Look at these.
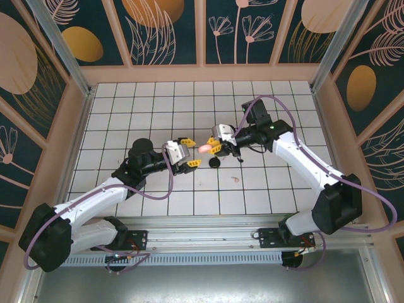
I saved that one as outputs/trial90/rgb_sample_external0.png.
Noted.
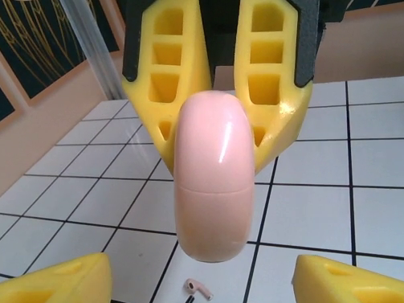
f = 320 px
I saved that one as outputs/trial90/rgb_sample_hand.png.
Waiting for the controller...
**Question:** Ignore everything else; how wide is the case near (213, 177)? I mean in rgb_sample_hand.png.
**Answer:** Probably around 2.1 cm.

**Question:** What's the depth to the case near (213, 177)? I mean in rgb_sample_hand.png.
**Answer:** Roughly 7.9 cm from the viewpoint.

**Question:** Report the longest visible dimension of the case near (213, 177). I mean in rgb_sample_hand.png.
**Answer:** 4.9 cm.

